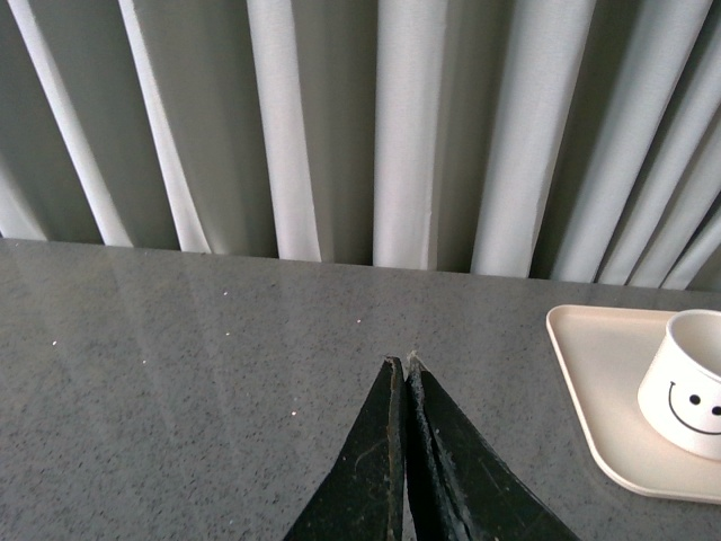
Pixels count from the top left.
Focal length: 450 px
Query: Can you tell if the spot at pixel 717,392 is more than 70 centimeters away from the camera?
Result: no
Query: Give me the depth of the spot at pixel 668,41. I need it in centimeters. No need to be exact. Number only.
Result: 39
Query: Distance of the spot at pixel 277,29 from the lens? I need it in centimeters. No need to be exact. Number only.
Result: 43
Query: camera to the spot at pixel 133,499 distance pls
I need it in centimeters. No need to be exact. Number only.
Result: 32
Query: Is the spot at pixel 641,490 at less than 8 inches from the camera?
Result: no
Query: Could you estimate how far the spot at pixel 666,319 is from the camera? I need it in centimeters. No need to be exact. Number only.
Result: 50
